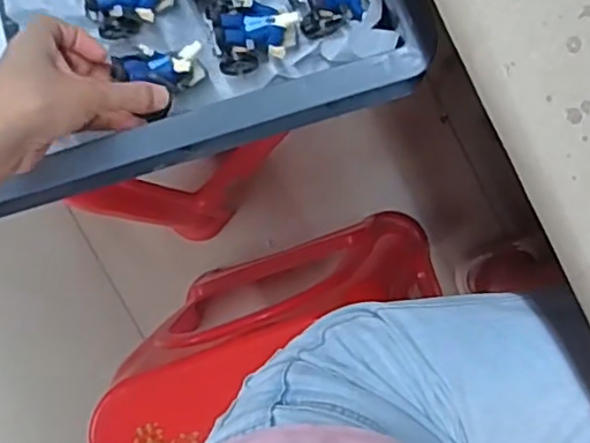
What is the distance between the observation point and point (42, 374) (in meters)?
1.218

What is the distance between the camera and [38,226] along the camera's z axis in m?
1.200

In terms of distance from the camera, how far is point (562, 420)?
1.427 feet

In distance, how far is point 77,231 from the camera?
1195 mm

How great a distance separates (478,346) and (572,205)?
0.172 metres

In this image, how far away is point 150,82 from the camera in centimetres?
48.9

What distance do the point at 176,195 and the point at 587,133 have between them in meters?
0.688

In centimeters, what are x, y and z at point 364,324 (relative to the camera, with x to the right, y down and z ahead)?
(5.5, 8.0, 50.1)

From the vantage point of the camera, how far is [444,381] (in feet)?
1.497

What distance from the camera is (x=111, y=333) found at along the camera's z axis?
47.14 inches

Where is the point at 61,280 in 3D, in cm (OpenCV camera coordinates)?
(-37.7, 10.5, 121.0)

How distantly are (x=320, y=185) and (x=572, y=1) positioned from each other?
0.743m

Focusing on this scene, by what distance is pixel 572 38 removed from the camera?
0.312m

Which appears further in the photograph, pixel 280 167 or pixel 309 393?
pixel 280 167

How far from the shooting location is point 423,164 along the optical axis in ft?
3.363

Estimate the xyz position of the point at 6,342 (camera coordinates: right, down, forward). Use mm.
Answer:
(-468, 208, 1220)

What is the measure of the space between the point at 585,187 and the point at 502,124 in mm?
53

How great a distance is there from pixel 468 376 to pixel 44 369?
948 millimetres

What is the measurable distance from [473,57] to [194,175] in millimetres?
627
